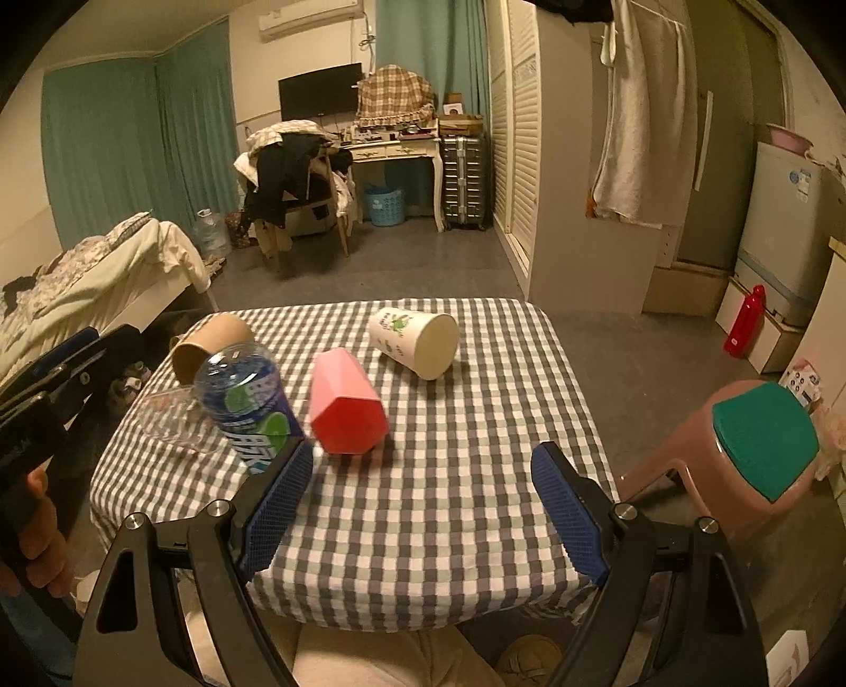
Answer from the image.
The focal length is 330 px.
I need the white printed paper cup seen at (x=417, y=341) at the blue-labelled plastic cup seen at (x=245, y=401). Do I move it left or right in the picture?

Left.

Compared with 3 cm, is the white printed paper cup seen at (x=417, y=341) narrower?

Nope.

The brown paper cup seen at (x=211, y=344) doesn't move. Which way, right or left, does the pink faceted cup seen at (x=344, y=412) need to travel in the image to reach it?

Left.

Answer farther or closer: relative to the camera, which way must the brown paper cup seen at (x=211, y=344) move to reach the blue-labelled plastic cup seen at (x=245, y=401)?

Closer.

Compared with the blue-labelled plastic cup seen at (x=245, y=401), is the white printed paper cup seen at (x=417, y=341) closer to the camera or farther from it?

Farther.

